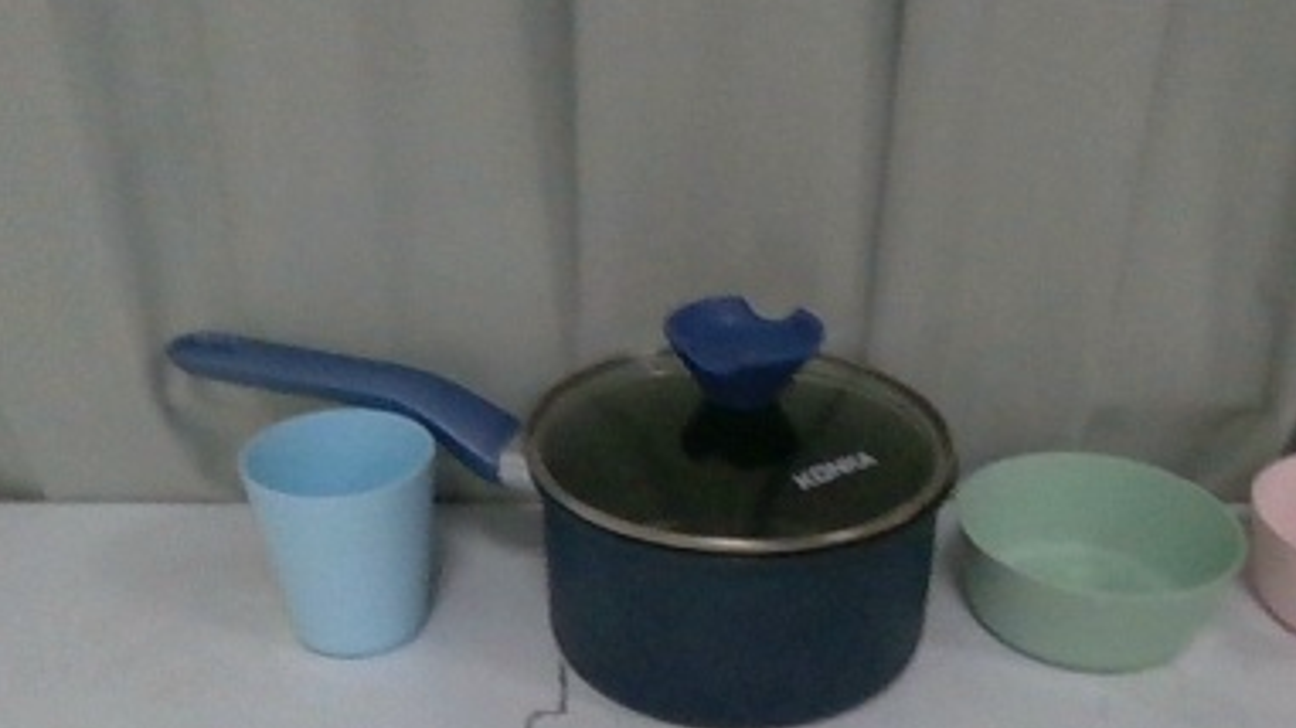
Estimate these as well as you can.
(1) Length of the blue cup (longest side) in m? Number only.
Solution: 0.10
